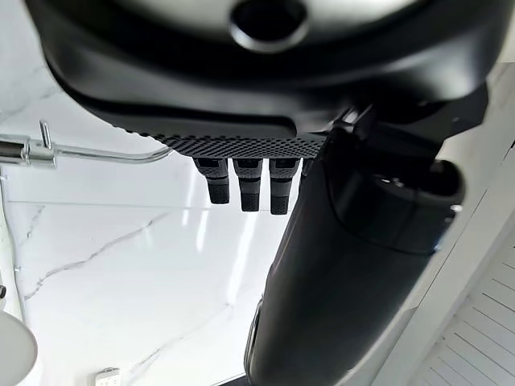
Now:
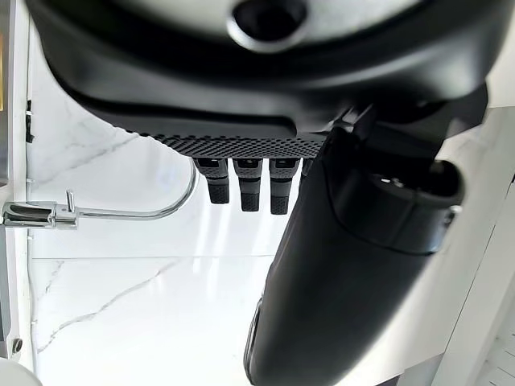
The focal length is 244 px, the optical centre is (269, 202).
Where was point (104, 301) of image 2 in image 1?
[92, 250]
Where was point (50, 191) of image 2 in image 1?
[22, 125]
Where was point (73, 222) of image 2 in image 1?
[51, 160]
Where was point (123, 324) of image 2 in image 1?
[114, 272]
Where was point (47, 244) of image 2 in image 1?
[24, 186]
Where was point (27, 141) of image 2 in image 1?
out of view
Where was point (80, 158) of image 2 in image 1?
[53, 87]
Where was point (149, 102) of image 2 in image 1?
on the gripper
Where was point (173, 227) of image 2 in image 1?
[164, 175]
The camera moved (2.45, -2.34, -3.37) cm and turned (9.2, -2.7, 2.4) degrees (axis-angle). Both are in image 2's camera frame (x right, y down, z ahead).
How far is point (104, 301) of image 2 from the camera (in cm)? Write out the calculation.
Match in image 1: (92, 250)
Lens distortion: small
With the camera's turn undone = (92, 250) rotated by (-9.2, 2.7, -2.4) degrees = (104, 297)
Disparity in y = 297 - 301 = -4 px, too small to triangulate
Depth ~ 58.6 cm
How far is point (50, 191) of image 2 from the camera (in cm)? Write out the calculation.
Match in image 1: (22, 125)
Lens distortion: small
With the camera's turn undone = (22, 125) rotated by (-9.2, 2.7, -2.4) degrees = (50, 178)
Disparity in y = 178 - 191 = -13 px
Pixels from centre = 178 - 202 = -24 px
Depth = (focal length * move down - pixels from centre * move ahead) / disparity = (244 * (-2.34) - (-24) * (-3.37)) / (-13) = (-570.96 - 80.88) / (-13) = -651.84 / (-13) = 50.1 cm
